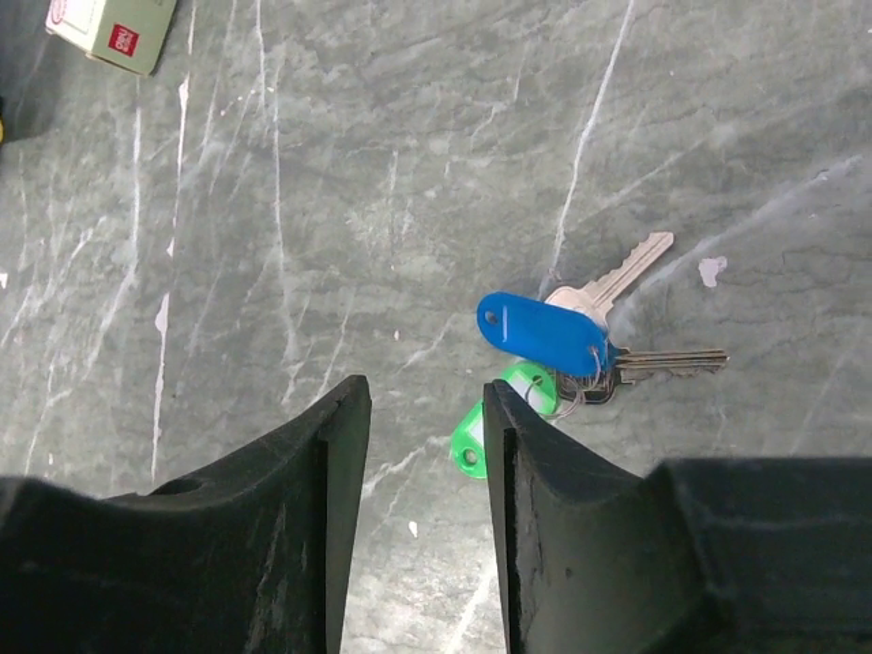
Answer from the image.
Please determine whether the blue-tagged key at (562,339) exceeds 0.03 m in straight-line distance from the gripper's fingertips. Return a boolean.
true

Quick check: is the end effector to the right of the green-tagged key at (532,380)? Return a boolean.
false

